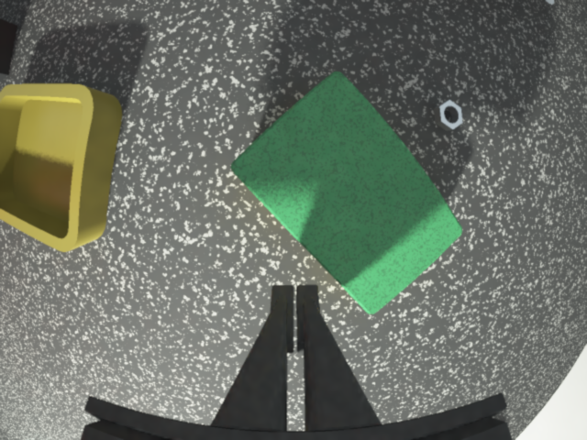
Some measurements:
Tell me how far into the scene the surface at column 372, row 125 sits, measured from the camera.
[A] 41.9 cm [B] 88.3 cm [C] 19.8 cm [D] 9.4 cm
D
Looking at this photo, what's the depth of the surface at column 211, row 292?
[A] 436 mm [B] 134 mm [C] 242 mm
B
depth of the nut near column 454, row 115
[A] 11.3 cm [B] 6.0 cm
A
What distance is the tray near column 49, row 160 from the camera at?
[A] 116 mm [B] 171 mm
A
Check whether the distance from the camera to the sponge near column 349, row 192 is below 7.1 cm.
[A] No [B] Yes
A
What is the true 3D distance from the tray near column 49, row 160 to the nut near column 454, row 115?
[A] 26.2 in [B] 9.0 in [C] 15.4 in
B
